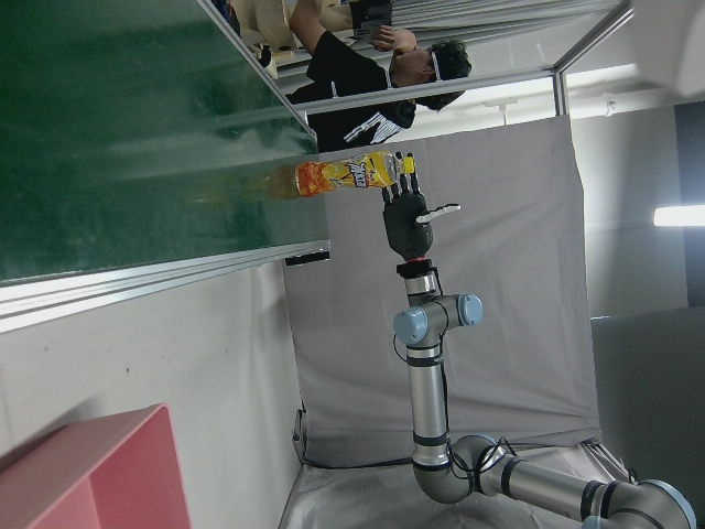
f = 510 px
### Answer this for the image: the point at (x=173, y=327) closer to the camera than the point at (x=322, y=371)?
yes

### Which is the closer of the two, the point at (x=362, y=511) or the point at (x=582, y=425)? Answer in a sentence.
The point at (x=362, y=511) is in front.

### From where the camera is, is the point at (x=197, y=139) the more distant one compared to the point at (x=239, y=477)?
no

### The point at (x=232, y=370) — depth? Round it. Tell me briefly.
Roughly 105 centimetres from the viewpoint.

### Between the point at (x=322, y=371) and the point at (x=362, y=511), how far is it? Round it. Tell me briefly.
Close to 45 centimetres.

